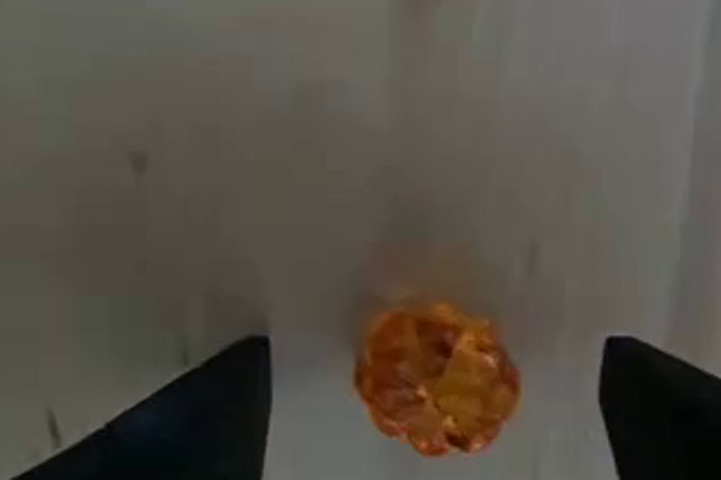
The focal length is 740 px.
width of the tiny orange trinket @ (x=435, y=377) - 2.3 cm
